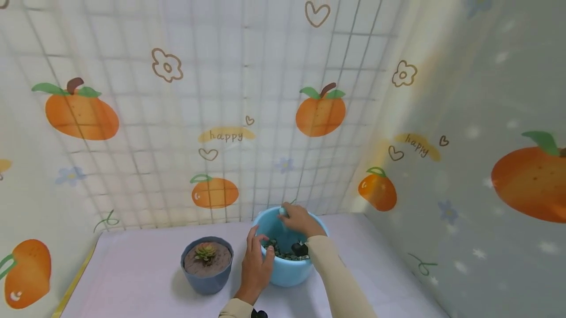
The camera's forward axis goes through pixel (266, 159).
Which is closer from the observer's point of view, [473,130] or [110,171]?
[473,130]

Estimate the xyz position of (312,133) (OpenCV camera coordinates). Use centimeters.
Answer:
(13.7, -8.7, 65.0)

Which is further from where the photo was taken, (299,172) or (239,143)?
(299,172)

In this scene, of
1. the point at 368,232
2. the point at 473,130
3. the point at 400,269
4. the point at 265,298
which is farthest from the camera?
the point at 368,232

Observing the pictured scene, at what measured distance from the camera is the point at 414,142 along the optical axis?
2.135 feet

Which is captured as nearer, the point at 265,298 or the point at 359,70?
the point at 359,70

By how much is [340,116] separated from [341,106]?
36 mm

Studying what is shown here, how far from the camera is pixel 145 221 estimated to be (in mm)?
798

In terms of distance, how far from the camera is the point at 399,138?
0.692 metres

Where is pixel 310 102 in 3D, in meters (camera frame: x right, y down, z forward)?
(0.118, -0.170, 0.590)

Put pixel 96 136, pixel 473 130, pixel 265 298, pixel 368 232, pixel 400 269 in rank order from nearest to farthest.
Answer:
pixel 473 130
pixel 96 136
pixel 265 298
pixel 400 269
pixel 368 232

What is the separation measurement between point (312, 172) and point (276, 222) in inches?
8.74

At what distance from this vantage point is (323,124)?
639 mm

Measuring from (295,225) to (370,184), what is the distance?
16.38 inches

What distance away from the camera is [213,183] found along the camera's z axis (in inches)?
28.49

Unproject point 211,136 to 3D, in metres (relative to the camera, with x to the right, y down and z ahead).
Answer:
(-0.156, -0.073, 0.618)

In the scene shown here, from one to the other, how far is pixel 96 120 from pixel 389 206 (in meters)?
0.932

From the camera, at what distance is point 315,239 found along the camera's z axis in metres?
0.505

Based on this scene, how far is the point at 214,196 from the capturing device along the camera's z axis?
0.763 metres

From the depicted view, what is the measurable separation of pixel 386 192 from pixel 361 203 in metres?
0.163

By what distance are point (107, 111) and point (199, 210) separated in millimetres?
453

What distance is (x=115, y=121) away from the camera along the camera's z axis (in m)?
0.553

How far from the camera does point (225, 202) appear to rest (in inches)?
31.18
